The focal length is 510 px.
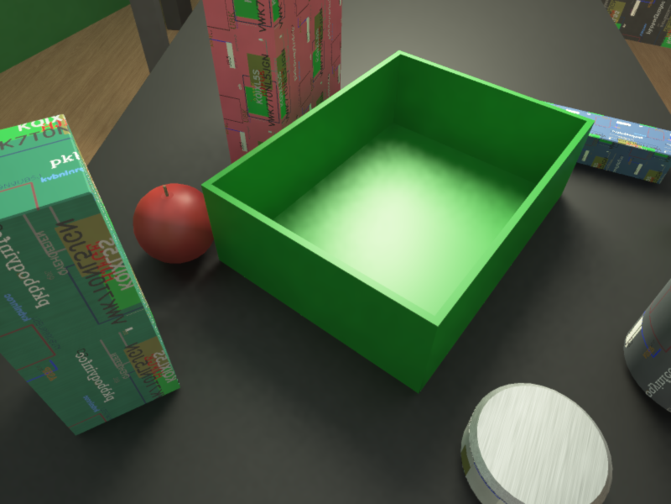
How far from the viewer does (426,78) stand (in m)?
0.529

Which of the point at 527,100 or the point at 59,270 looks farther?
the point at 527,100

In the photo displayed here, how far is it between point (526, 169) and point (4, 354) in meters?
0.467

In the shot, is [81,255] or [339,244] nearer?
[81,255]

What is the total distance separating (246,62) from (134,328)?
0.255 metres

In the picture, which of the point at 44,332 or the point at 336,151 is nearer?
the point at 44,332

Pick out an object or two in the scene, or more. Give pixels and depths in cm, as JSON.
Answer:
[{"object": "box", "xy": [70, 286], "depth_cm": 25.9}, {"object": "bin", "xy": [396, 207], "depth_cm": 49.6}, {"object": "can", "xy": [534, 449], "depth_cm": 30.6}]

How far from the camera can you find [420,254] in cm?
45.5

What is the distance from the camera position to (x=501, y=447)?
307 millimetres

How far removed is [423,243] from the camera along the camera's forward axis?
46.4 cm

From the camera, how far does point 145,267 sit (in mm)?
445

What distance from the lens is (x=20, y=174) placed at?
238mm

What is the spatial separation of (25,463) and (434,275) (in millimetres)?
329

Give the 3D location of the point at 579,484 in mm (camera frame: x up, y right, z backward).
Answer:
(-134, 141, -293)

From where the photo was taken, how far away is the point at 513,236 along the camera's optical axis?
38.2 cm

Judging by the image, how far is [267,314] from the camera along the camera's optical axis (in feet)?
1.355

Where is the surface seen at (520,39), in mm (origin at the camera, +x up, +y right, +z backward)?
(310, 271, -744)

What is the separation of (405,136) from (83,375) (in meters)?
0.409
